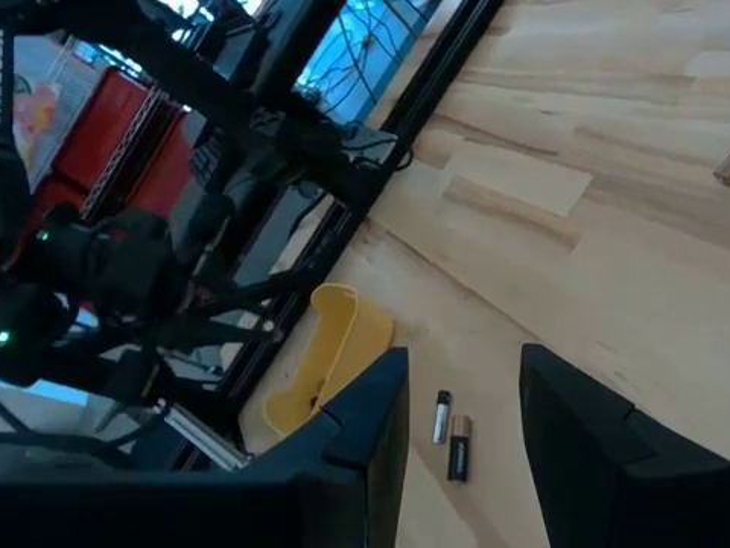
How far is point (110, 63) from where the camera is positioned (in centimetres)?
225.7

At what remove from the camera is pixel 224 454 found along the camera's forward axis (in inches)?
24.65

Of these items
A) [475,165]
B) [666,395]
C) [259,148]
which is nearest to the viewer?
[666,395]

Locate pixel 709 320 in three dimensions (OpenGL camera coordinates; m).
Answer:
(0.203, -0.027, -0.272)

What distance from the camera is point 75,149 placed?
2.306 metres

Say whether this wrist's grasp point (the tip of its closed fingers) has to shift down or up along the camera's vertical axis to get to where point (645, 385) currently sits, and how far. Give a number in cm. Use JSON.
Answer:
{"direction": "down", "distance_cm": 4.9}

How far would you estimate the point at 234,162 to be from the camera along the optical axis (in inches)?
40.48

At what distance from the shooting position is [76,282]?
41.3 centimetres

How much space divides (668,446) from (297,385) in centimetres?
51.4

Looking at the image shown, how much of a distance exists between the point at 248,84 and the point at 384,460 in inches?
38.22

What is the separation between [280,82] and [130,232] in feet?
1.914

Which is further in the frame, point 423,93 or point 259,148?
point 423,93

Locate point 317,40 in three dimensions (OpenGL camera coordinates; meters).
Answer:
(-0.084, 0.420, -0.899)

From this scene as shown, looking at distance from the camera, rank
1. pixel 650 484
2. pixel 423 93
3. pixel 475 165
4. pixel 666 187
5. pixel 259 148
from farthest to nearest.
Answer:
pixel 423 93
pixel 259 148
pixel 475 165
pixel 666 187
pixel 650 484

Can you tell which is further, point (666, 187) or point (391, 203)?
point (391, 203)

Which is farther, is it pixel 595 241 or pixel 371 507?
pixel 595 241

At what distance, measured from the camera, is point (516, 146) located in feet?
1.581

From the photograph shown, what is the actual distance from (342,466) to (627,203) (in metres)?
0.363

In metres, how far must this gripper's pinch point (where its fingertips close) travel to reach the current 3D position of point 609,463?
0.049

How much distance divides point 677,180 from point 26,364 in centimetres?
49.4

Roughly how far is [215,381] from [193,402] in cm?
6.8

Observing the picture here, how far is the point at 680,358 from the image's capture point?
10.87 inches

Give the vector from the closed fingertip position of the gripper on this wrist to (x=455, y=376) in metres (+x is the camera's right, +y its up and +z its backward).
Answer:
(0.057, -0.068, -0.307)

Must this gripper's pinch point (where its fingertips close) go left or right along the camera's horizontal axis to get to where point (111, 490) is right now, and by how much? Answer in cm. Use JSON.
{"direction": "left", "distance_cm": 3.9}

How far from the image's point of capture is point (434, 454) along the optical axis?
396 mm

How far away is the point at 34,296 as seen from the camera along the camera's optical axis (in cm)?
39.7

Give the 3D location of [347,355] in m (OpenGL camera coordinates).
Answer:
(-0.015, -0.077, -0.468)
